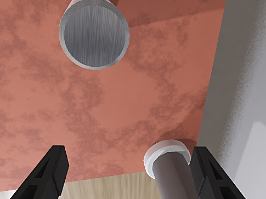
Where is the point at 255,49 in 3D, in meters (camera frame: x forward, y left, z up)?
(0.692, -0.390, 0.159)

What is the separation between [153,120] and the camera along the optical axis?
1.236ft

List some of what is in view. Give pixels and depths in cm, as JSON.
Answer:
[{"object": "can", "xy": [93, 31], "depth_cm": 15.9}]

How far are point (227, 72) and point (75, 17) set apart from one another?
2.655 ft

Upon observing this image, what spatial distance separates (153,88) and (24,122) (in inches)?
8.10

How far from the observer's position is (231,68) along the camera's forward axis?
823mm

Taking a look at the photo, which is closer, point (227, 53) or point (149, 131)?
point (149, 131)

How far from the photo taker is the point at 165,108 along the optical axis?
1.211ft

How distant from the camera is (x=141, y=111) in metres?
0.36

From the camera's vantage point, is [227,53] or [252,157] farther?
[227,53]

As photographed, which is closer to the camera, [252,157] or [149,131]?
[149,131]

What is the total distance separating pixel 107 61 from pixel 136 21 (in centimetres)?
14.4

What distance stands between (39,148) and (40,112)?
0.07 metres

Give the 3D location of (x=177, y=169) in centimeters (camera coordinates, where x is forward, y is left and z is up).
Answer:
(35.7, -7.4, -11.5)

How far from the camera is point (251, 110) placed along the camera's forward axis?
2.409ft

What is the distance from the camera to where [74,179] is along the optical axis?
40.9cm

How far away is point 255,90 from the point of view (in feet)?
2.33

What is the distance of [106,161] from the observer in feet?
1.32
